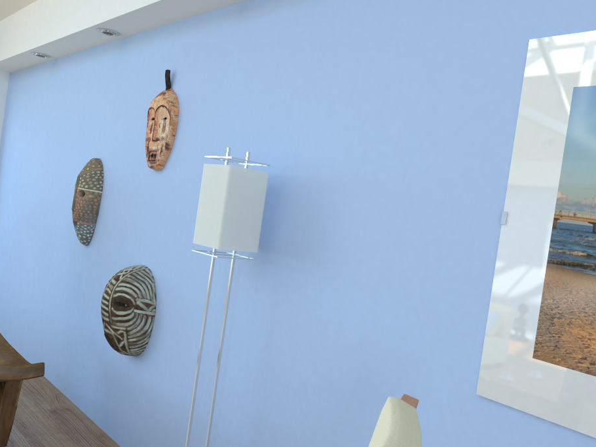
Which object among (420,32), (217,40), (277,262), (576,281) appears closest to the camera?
(576,281)

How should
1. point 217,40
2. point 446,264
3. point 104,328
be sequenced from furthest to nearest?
point 104,328, point 217,40, point 446,264

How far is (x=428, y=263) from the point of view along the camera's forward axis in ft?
5.52

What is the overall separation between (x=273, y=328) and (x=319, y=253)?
1.20 ft

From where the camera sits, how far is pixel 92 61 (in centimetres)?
378

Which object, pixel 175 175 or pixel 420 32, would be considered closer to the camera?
pixel 420 32

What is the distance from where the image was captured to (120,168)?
130 inches

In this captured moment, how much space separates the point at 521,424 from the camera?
4.70ft

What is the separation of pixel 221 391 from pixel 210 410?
0.17m

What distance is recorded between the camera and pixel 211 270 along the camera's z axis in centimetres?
214

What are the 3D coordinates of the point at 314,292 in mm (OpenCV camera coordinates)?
(58, 240, 2026)

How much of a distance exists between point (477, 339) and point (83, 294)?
266 centimetres

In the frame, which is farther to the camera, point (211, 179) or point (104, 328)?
point (104, 328)

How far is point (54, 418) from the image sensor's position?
322 cm

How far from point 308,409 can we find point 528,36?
53.2 inches

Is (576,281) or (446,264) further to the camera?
(446,264)

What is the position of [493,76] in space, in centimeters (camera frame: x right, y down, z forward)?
(53, -40, 158)

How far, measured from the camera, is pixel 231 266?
7.23ft

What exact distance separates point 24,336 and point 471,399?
3.68 metres

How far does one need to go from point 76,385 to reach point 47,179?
1558 millimetres

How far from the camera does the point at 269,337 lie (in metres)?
2.18

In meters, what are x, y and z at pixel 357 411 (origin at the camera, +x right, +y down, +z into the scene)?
(0.19, 0.59, 1.83)

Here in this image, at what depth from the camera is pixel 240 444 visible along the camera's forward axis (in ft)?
7.40
